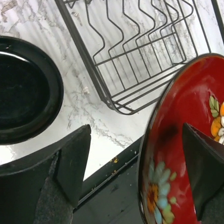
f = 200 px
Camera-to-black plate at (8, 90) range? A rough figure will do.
From where the picture was taken, the black plate at (8, 90) is about 28 centimeters away.

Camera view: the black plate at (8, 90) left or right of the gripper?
In the photo, the black plate at (8, 90) is found to the left of the gripper.

